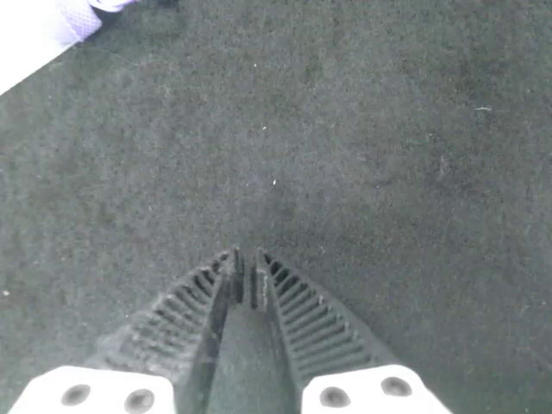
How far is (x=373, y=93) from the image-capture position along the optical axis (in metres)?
0.138

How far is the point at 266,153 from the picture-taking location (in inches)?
5.40

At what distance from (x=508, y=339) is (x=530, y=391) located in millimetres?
20

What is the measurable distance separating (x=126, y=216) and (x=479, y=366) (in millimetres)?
133

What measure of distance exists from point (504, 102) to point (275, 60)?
0.088 m

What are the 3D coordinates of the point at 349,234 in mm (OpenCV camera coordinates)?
(27, 11, 134)

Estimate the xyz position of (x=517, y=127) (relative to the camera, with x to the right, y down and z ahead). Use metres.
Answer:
(0.093, -0.029, 0.148)

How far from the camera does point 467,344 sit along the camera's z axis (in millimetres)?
134

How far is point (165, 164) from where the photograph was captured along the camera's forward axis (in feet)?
0.455

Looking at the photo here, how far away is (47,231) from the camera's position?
0.446 feet

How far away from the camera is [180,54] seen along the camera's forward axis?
0.461 ft

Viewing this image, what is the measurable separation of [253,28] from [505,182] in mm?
109

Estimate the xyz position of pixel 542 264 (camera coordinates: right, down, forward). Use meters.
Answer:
(0.099, 0.022, 0.143)

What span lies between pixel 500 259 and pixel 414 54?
0.082m

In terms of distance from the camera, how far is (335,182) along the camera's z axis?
0.135 metres

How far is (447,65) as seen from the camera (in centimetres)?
14.9

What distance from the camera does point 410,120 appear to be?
13.9cm

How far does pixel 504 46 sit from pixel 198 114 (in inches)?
4.69
